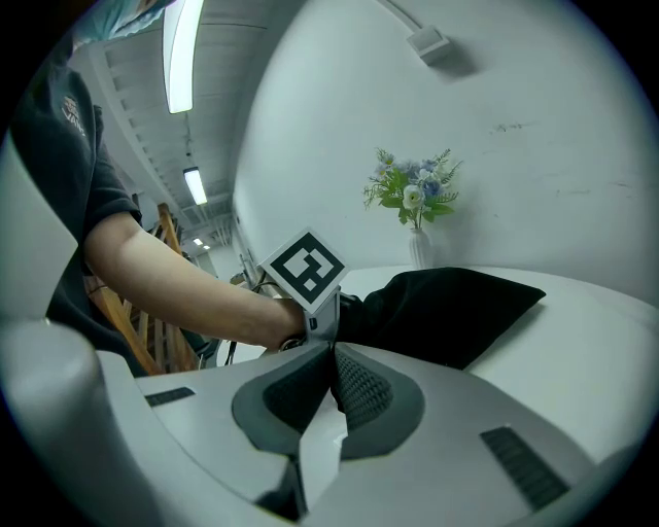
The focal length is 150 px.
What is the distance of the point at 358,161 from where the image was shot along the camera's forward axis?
1.600 feet

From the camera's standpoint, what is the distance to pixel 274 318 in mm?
147

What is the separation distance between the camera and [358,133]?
436 millimetres

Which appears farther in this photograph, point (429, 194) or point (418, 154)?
point (418, 154)

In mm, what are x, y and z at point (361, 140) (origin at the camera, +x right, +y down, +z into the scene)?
(105, -421, 441)

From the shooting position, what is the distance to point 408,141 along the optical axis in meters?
0.340

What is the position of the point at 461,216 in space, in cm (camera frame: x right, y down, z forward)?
(33.3, -12.1, 31.8)

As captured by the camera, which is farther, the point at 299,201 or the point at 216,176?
the point at 216,176

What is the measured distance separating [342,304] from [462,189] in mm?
408

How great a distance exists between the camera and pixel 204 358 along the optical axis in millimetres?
1479

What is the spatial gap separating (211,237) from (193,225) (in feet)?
1.893

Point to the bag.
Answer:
(453, 310)

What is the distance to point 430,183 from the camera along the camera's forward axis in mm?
219

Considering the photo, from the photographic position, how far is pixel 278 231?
4.392 feet

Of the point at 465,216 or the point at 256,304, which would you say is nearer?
the point at 256,304

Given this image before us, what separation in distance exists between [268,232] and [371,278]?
4.600 ft

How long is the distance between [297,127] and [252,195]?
46.87 inches

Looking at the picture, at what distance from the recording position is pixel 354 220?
2.026ft
